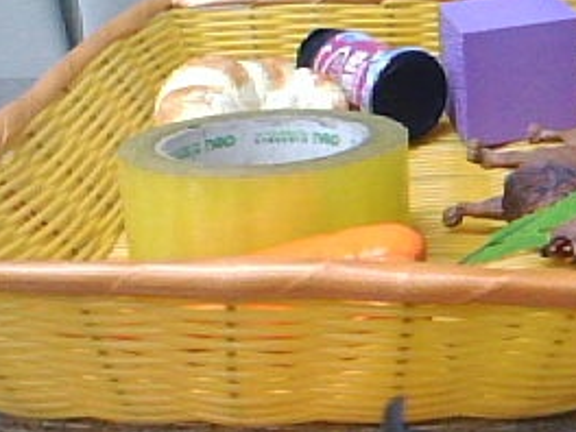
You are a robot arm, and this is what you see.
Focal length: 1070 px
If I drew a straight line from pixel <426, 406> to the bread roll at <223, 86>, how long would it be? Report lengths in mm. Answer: 248 millimetres
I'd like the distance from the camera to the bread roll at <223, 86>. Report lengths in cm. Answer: 51.4 centimetres
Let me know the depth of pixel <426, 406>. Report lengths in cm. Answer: 30.6 centimetres
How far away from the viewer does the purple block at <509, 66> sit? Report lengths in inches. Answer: 20.2 inches
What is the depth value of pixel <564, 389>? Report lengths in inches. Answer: 11.4 inches
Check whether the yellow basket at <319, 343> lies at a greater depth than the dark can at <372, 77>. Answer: No
